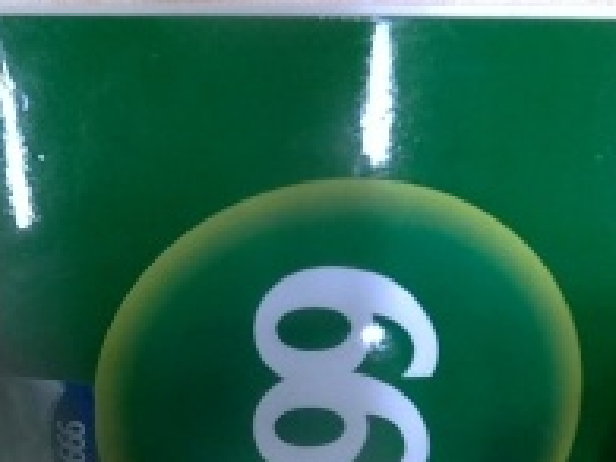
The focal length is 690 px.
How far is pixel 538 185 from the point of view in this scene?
72 mm

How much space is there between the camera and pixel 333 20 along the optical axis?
0.066 meters

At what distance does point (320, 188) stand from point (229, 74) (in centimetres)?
1.4

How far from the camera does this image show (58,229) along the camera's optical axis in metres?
0.071

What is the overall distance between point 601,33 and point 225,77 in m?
0.036

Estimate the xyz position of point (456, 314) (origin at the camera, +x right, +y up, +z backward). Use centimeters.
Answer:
(1.6, -0.9, -7.4)

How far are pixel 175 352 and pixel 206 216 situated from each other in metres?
0.016

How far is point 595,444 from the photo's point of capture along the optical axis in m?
0.079

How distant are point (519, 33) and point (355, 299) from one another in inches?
1.20

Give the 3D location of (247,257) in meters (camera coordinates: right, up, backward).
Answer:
(-0.006, -0.003, -0.071)

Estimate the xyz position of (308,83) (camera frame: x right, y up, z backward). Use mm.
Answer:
(0, 14, -68)

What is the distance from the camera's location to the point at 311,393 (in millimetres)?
75

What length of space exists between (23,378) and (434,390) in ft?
0.151

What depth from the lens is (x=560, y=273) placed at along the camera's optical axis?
74mm

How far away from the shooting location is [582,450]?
79 millimetres

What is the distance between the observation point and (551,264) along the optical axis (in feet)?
0.242

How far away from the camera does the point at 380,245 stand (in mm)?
72

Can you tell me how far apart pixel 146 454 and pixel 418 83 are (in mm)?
50
